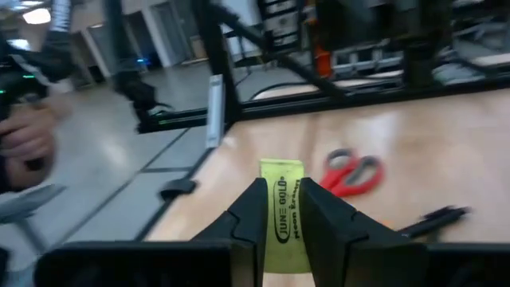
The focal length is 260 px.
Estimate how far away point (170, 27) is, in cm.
497.1
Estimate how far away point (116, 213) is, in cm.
187.1
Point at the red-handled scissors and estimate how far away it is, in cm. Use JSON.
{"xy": [343, 176], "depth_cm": 29.9}
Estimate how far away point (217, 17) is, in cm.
45.8
